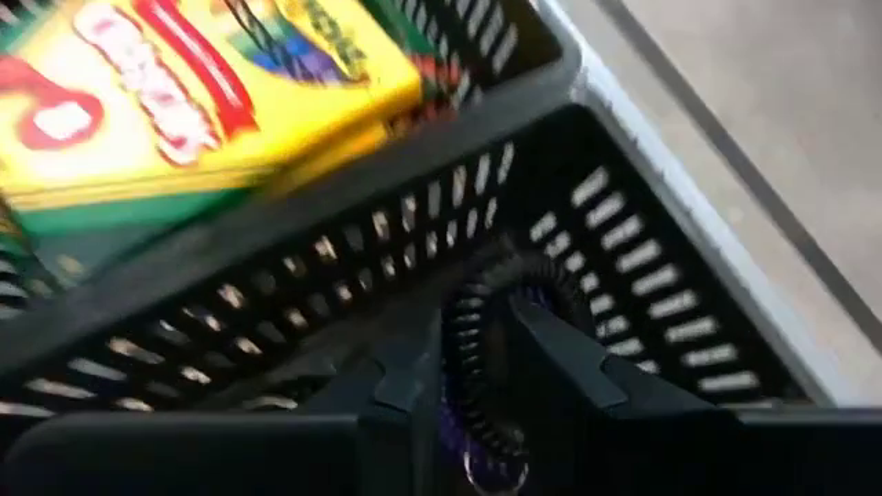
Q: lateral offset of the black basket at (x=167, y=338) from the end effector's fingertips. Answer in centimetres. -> 7 left
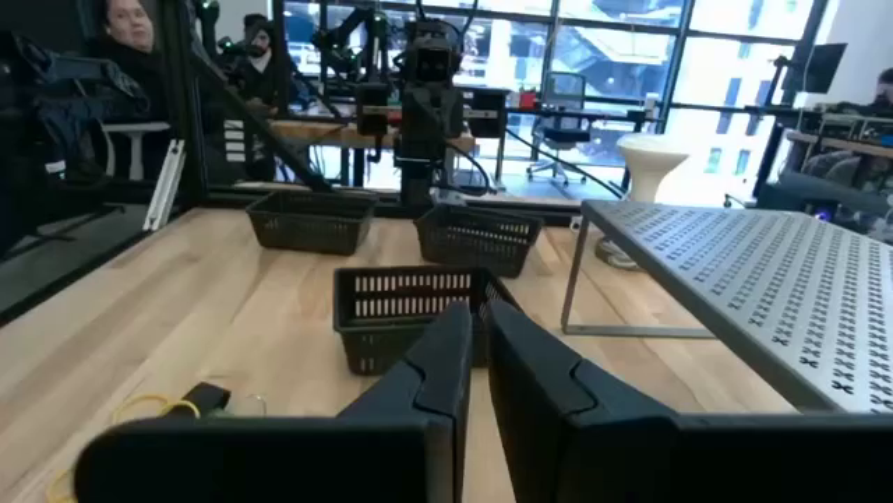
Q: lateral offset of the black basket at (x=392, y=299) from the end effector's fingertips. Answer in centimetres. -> 6 left
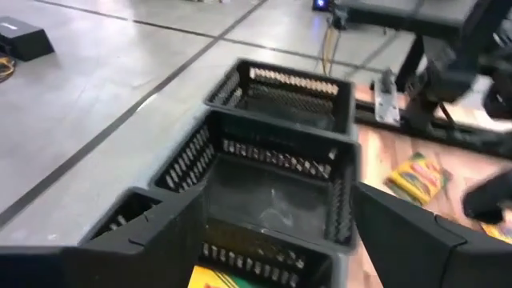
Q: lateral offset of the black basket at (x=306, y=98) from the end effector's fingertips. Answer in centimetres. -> 5 right
